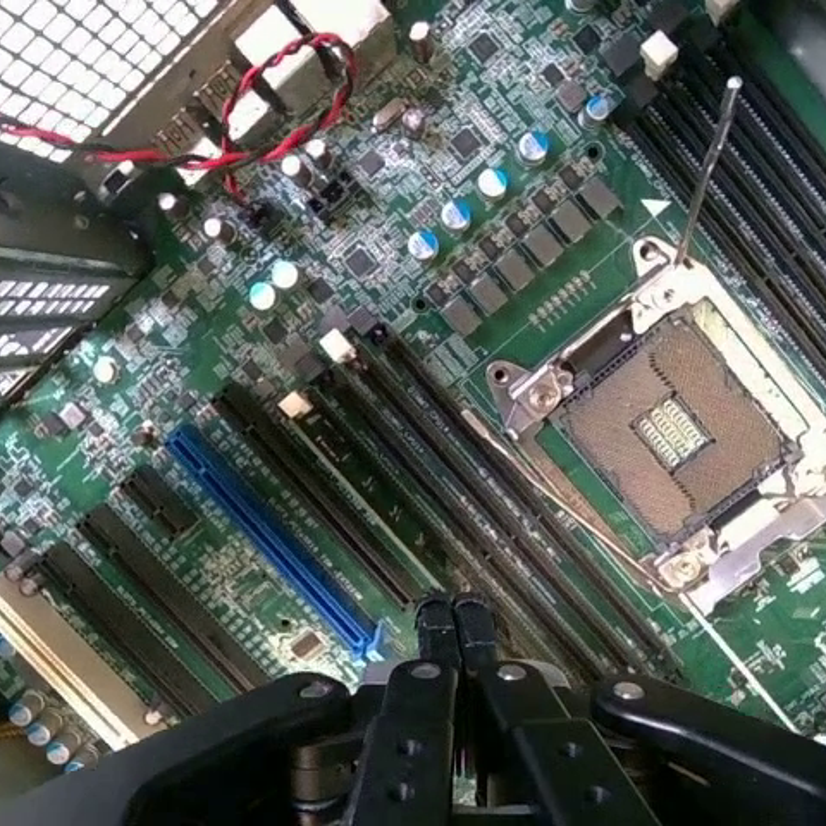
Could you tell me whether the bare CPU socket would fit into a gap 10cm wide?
yes
